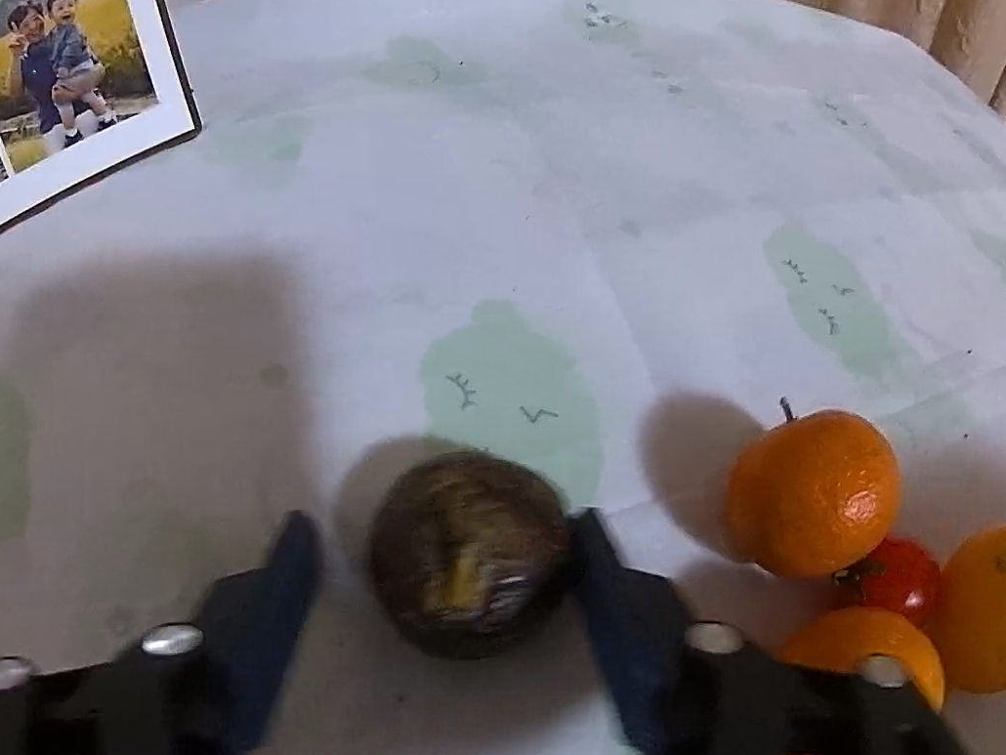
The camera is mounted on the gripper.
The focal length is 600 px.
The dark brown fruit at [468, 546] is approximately 37 mm in width.
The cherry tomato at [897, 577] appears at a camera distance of 96 mm.
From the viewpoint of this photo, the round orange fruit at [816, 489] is 99 mm away.
